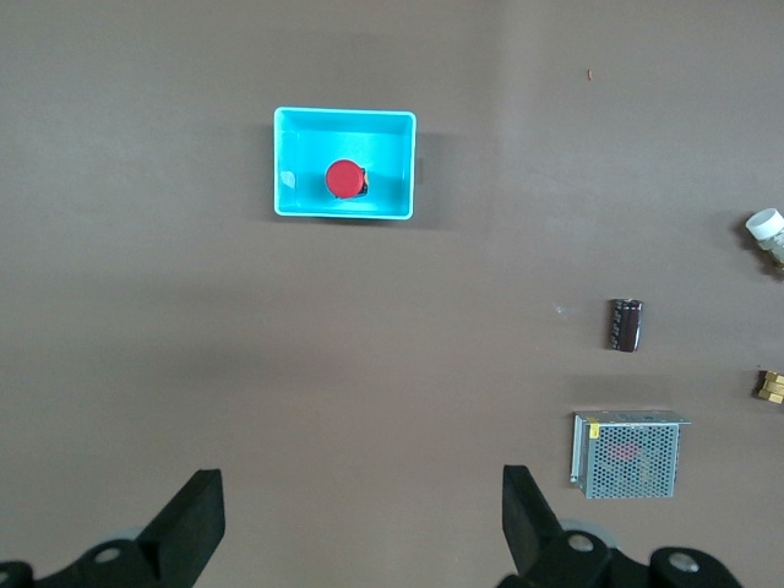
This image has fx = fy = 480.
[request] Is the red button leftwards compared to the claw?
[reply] yes
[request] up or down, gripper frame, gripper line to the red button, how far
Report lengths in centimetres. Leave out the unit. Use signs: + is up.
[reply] 16.0
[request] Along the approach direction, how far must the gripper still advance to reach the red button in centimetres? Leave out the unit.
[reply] 32.8
